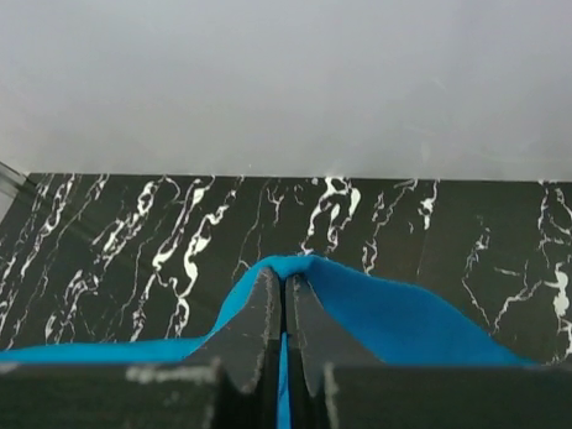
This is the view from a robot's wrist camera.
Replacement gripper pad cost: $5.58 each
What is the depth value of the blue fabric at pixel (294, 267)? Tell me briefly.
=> The depth is 14.8cm.
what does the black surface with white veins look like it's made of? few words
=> Marble or marble-look material
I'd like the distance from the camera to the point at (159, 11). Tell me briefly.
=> Looks like 30.9cm.
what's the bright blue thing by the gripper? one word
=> Cloth
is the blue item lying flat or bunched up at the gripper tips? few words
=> Bunched up into a peak
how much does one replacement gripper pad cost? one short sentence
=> One replacement gripper pad costs $5.58.
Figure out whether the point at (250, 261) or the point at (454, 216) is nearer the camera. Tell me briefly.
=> The point at (454, 216), it seems.
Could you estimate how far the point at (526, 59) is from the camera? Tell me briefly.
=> Somewhere near 25.7cm.
